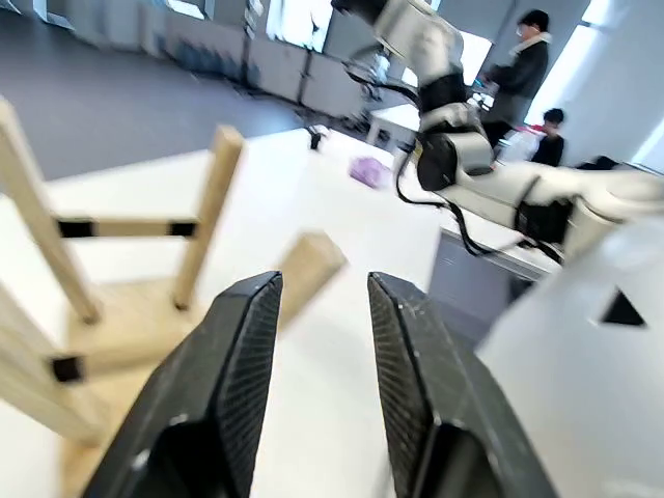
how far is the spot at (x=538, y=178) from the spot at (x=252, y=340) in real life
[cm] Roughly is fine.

around 36 cm

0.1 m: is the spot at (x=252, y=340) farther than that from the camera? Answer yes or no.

no

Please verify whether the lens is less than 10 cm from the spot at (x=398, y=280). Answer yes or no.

yes

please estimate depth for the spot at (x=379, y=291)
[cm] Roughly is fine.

around 8 cm

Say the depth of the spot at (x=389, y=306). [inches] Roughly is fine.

around 3 in

